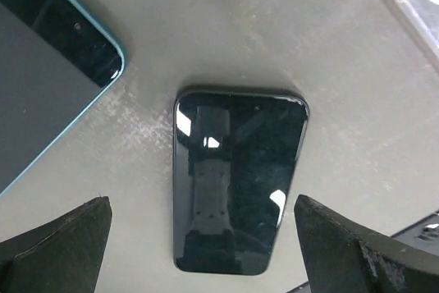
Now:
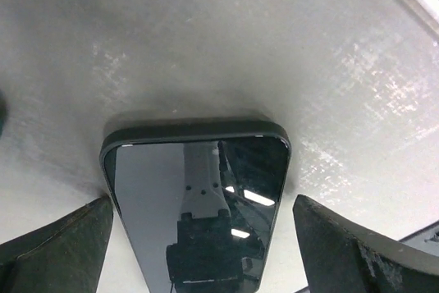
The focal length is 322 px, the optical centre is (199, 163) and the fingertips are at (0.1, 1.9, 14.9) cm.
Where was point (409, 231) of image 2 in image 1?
[402, 225]
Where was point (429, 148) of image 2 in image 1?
[418, 141]
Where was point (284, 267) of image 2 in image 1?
[292, 252]
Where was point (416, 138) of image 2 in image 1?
[409, 129]
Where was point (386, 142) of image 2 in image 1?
[387, 129]
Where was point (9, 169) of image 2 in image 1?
[110, 106]
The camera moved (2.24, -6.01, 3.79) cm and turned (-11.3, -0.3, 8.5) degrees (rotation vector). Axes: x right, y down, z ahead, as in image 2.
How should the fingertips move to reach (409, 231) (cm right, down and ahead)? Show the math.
Match in image 1: (402, 225)
Lens distortion: small
Without the rotation = (402, 225) rotated by (11.3, 0.3, -8.5) degrees = (405, 131)
Shift in y = 131 - 231 = -100 px
Pixels from centre = 131 - 163 = -32 px
Depth = (focal length * move down - pixels from centre * move ahead) / shift = (322 * (-6.01) - (-32) * 3.79) / (-100) = (-1935.22 - (-121.28)) / (-100) = -1813.94 / (-100) = 18.1 cm
Right of the camera ~ 12.0 cm
Down from the camera ~ 3.8 cm
Offset = (right, down, depth) - fingertips = (12.0, 3.8, 18.1) - (0.1, 1.9, 14.9) = (11.9, 1.9, 3.2) cm
Between the fingers? no
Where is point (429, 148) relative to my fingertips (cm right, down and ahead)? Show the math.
Match in image 1: (418, 141)
Lens distortion: small
Without the rotation = (418, 141) rotated by (11.3, 0.3, -8.5) degrees = (420, 41)
Shift in y = 41 - 148 = -107 px
Pixels from centre = 41 - 163 = -122 px
Depth = (focal length * move down - pixels from centre * move ahead) / shift = (322 * (-6.01) - (-122) * 3.79) / (-107) = (-1935.22 - (-462.38)) / (-107) = -1472.84 / (-107) = 13.8 cm
Right of the camera ~ 10.0 cm
Down from the camera ~ -0.7 cm
Offset = (right, down, depth) - fingertips = (10.0, -0.7, 13.8) - (0.1, 1.9, 14.9) = (9.9, -2.6, -1.1) cm
Between the fingers? no
